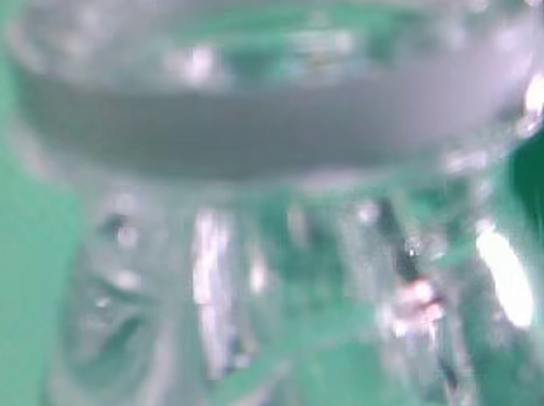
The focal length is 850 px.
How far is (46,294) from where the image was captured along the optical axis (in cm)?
21.6

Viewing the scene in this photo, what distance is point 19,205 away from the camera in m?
0.21

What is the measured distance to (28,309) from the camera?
212 mm

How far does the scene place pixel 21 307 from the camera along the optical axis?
21.0 cm

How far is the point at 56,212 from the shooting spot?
0.709 ft
